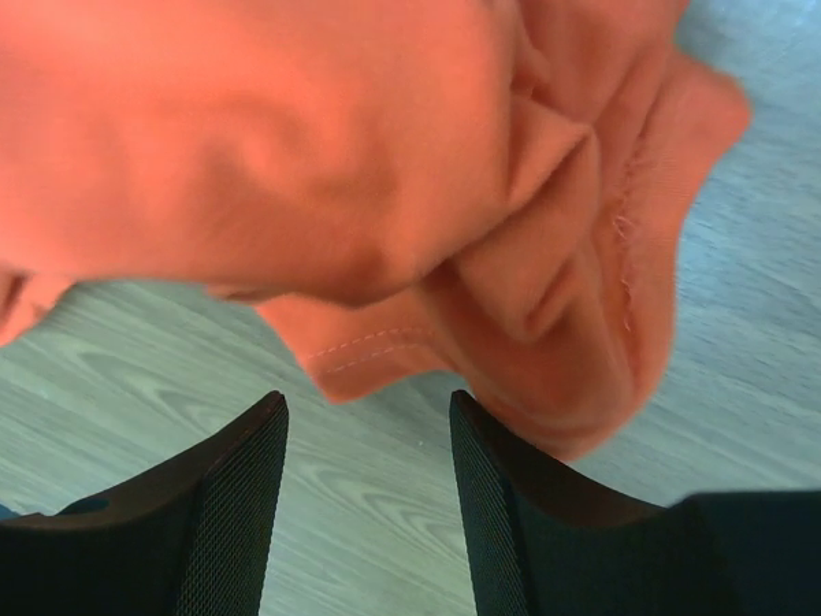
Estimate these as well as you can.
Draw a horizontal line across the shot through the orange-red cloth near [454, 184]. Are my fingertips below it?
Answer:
yes
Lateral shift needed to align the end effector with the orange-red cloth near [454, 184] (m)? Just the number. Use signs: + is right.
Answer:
0.015
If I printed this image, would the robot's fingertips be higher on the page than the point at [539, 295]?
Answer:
no
